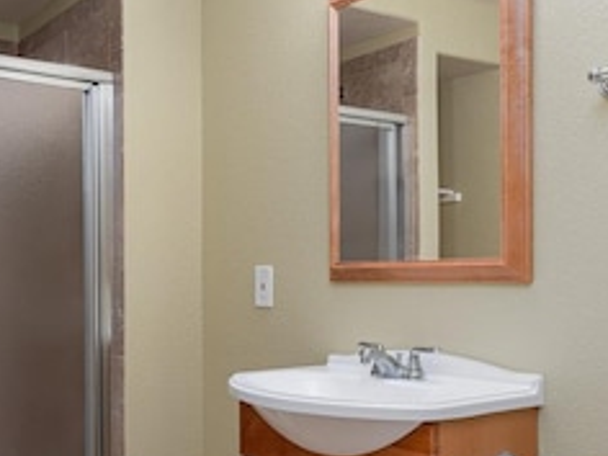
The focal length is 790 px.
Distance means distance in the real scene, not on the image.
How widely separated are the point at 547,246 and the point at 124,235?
1313mm

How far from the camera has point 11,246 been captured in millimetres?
2311

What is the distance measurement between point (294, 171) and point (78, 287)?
0.79 meters

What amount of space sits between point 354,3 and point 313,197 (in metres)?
0.53

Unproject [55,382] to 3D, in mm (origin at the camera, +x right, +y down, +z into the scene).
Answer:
(-793, 492, 2391)

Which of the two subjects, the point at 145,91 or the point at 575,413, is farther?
the point at 145,91

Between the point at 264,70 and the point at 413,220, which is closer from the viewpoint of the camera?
the point at 413,220

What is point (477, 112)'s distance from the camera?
1885 mm

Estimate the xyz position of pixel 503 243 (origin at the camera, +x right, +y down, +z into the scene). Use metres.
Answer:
(0.42, 0.04, 1.81)

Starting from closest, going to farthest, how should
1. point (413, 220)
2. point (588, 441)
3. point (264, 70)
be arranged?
point (588, 441)
point (413, 220)
point (264, 70)

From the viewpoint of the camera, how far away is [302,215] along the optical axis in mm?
2328

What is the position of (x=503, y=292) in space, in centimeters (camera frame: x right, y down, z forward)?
(43, 15, 182)

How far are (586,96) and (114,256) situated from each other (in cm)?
146

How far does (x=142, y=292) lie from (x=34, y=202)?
0.45 meters

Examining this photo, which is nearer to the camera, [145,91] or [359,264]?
[359,264]

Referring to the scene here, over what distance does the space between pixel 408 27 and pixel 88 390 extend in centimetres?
146

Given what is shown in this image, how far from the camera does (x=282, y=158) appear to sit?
2.40 metres

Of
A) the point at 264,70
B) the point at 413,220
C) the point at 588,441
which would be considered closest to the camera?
the point at 588,441

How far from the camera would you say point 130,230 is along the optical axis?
2.50 metres

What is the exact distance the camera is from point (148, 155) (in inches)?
101

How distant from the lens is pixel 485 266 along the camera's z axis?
184cm

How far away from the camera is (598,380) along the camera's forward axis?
1647 millimetres

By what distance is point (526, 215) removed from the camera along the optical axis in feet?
5.81
